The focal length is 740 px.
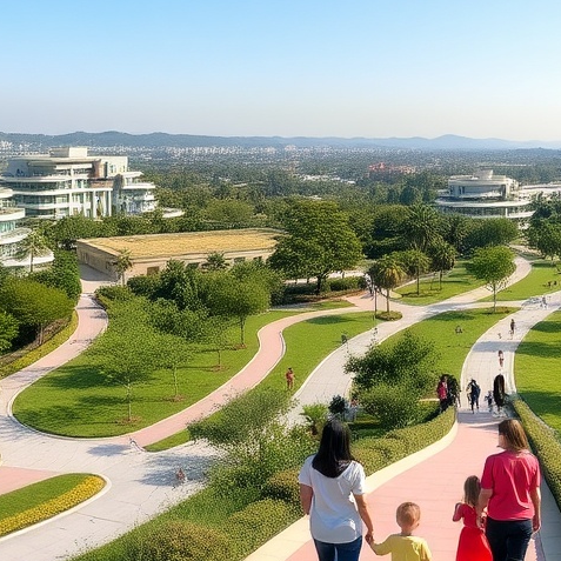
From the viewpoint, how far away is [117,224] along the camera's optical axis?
73606 millimetres

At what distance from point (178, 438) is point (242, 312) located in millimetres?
12548

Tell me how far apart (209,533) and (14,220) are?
59128 mm

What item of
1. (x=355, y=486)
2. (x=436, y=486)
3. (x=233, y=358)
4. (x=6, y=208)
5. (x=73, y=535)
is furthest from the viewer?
(x=6, y=208)

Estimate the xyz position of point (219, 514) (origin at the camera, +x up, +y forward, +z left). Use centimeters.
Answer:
(-397, 1376, 96)

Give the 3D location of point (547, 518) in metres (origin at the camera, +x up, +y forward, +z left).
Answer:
(-3.51, 11.05, -3.98)

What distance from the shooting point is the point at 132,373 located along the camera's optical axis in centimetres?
2757

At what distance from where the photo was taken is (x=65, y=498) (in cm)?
1991

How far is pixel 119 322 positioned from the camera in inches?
1339

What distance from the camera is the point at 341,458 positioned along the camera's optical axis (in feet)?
21.7

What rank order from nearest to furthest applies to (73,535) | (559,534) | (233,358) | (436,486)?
(559,534)
(436,486)
(73,535)
(233,358)

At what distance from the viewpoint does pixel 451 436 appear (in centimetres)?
1802

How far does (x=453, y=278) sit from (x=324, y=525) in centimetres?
5472

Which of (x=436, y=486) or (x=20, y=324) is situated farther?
(x=20, y=324)

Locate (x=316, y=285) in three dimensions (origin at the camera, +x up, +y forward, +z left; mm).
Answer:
(-260, 53350, -2710)

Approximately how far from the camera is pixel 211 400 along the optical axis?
29.4 m

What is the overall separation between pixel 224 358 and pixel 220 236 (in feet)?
96.0

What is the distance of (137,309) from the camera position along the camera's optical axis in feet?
114

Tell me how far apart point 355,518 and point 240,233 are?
60.2 m

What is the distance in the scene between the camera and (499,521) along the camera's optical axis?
22.5 feet

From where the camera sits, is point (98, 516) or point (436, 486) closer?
point (436, 486)

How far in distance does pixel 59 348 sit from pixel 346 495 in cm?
3386

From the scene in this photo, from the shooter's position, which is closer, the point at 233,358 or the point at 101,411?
the point at 101,411
